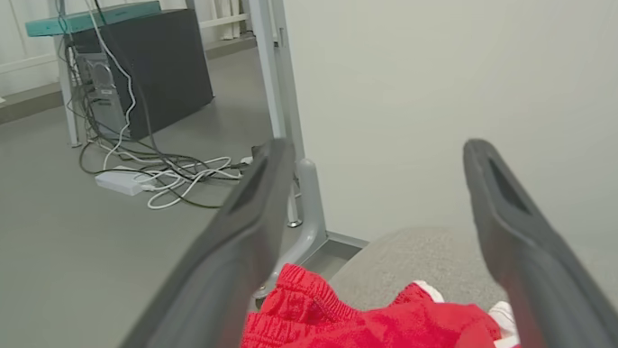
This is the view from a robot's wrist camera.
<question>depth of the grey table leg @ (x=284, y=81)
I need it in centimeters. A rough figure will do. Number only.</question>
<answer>89</answer>
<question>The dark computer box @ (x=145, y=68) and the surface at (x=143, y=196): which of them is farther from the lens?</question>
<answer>dark computer box @ (x=145, y=68)</answer>
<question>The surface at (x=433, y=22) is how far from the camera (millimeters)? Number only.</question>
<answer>629</answer>
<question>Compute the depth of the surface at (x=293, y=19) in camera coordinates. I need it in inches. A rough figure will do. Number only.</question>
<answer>31</answer>
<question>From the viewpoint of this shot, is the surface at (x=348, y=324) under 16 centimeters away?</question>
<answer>no</answer>
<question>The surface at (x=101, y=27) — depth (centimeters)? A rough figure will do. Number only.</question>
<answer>166</answer>
